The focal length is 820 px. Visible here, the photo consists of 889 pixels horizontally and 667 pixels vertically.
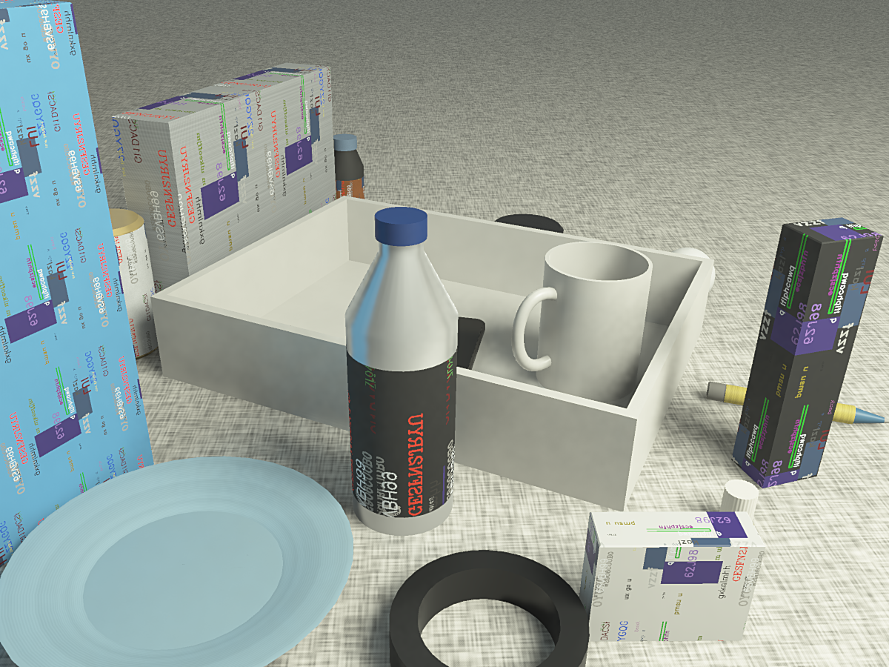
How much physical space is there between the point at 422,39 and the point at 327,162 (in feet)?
5.641

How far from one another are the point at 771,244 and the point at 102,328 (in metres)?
0.794

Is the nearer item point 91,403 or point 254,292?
point 91,403

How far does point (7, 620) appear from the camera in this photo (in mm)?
442

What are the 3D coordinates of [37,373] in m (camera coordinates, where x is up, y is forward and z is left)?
(-0.024, 0.489, 0.242)

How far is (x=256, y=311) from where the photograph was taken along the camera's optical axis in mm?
793

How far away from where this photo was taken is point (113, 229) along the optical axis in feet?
2.209

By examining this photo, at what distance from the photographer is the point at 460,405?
1.897 ft

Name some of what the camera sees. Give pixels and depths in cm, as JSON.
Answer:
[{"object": "box", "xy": [670, 575], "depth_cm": 43.5}, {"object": "plate", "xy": [178, 569], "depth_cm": 49.5}]

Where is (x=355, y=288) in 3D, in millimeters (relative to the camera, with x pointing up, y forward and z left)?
(47, 866, 94)

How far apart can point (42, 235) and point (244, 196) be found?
340mm

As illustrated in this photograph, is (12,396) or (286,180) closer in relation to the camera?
(12,396)

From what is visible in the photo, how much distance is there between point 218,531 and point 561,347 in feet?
0.976

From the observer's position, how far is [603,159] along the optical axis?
1.342 m

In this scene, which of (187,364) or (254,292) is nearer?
(187,364)

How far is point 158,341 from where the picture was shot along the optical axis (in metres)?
0.688

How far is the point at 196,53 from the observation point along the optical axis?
221.1 cm

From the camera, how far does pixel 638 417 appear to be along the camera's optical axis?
1.720 feet
